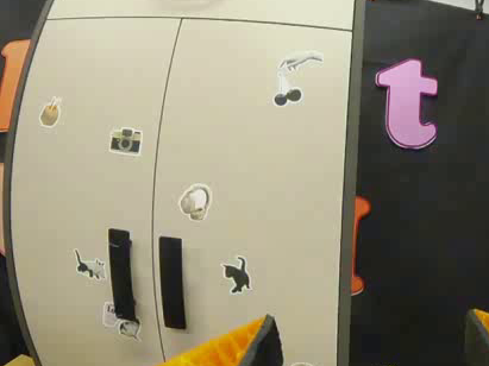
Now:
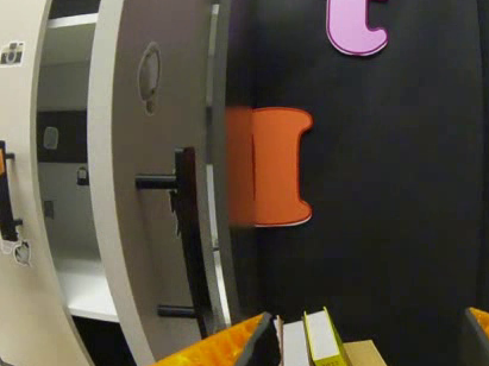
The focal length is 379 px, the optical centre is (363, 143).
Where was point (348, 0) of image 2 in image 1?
[404, 96]
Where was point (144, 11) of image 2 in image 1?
moved
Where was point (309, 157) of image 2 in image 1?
[365, 238]
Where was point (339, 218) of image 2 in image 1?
[387, 292]
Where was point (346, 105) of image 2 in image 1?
[400, 193]
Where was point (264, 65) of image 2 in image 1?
hidden
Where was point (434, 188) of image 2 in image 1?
[471, 265]
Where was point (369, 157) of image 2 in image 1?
[417, 238]
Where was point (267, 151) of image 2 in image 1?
hidden
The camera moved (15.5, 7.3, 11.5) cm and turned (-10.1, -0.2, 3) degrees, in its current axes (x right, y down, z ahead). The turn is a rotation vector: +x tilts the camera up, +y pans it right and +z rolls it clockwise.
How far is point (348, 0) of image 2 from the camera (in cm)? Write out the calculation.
Match in image 1: (404, 96)
Lens distortion: too large to triangulate
Estimated depth ≈ 96.3 cm
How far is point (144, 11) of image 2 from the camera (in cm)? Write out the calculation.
Match in image 1: it moved, so can't triangulate
Estimated depth ≈ 20.1 cm
